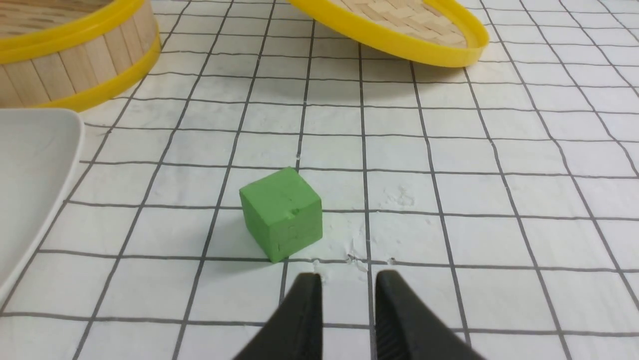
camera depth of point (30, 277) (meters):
0.253
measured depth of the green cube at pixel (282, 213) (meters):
0.243
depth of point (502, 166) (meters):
0.328
